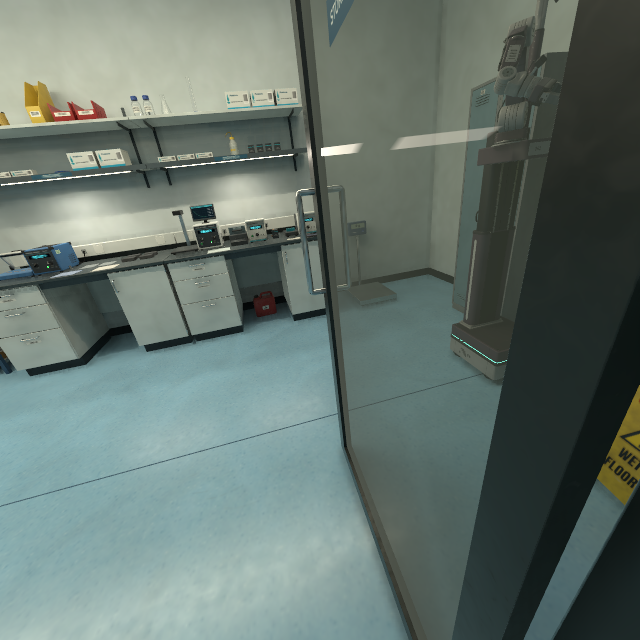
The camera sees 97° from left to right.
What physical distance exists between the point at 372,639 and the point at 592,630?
2.721ft

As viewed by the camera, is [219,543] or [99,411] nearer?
[219,543]

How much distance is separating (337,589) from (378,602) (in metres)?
0.140

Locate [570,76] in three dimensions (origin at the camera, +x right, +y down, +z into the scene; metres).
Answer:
(0.149, -0.145, 0.167)

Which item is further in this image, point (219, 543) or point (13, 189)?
point (13, 189)

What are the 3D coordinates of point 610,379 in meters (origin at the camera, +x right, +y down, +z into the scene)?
(0.192, 0.039, 0.186)

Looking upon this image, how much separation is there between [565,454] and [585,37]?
0.272m

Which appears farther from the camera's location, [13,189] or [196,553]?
[13,189]

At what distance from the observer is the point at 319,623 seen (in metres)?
0.904

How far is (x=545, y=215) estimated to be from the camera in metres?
0.198

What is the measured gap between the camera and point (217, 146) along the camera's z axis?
9.136ft

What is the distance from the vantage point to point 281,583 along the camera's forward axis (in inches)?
39.66

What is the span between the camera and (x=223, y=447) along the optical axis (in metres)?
1.591

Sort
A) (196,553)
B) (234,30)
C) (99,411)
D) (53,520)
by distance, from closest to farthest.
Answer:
(196,553) → (53,520) → (99,411) → (234,30)

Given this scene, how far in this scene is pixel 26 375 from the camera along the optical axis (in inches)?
103.10

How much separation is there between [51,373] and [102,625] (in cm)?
245.0

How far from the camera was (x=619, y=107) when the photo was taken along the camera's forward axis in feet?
0.487

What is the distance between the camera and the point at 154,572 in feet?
3.551

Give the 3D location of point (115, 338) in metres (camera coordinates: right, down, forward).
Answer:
(-2.296, 0.208, 3.159)

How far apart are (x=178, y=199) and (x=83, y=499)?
2.603 meters

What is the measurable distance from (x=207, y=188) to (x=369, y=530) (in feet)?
10.289

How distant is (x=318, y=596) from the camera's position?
96.4cm

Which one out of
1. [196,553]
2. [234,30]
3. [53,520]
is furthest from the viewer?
[234,30]
